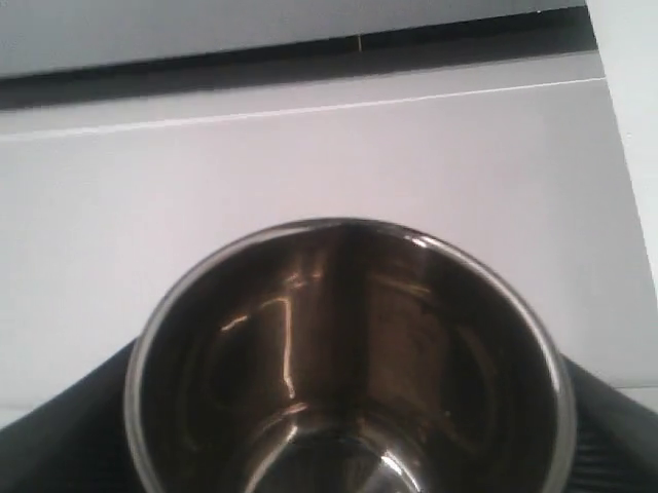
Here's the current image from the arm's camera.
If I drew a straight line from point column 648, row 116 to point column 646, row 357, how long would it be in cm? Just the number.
37.8

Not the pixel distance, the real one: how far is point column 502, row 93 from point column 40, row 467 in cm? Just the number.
84.9

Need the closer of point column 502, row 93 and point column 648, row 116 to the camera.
point column 648, row 116

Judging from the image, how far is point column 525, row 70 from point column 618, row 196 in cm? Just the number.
25.6

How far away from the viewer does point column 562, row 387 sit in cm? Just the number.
8.7

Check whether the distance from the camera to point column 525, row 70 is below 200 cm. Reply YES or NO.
YES.

